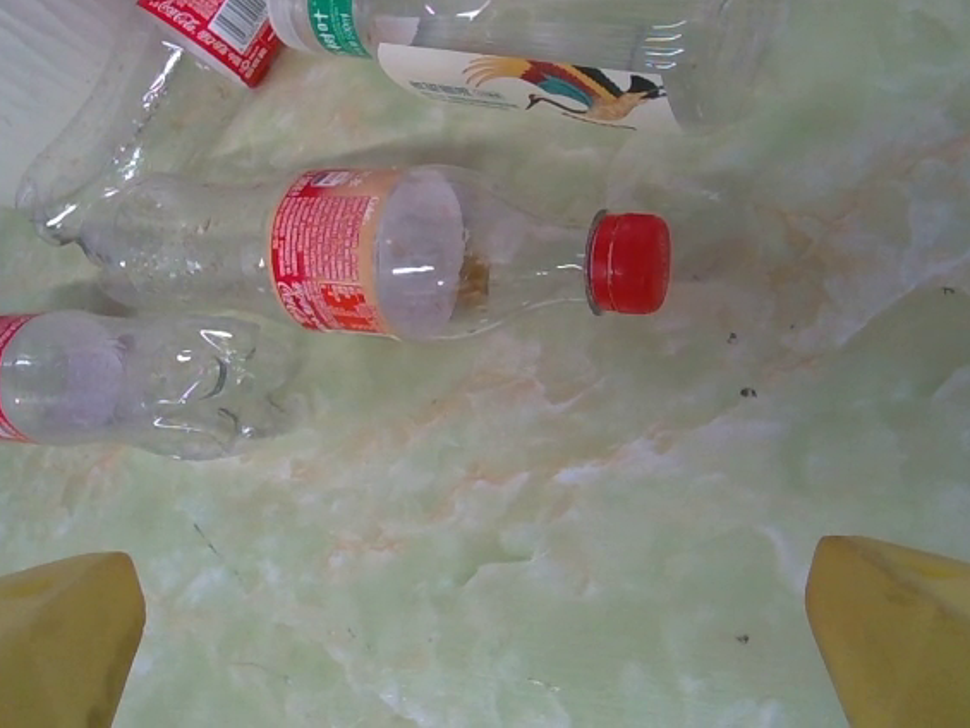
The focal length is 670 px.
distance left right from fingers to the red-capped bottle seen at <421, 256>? left by 1.4 cm
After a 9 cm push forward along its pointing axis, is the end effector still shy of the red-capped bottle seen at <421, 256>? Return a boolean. true
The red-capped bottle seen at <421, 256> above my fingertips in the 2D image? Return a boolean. true
